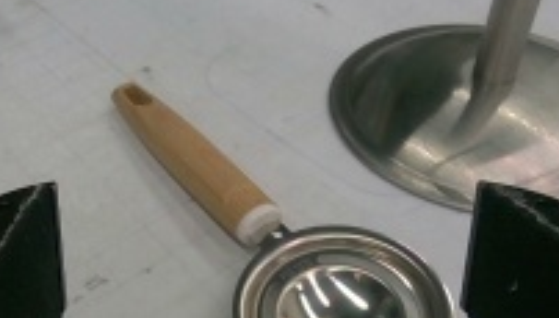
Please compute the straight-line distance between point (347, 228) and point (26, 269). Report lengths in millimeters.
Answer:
159
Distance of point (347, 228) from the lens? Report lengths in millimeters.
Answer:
229
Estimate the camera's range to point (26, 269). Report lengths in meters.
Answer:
0.082
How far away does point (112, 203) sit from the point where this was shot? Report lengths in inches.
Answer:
10.1
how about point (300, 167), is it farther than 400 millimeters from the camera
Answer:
no
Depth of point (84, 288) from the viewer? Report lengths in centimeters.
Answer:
22.2
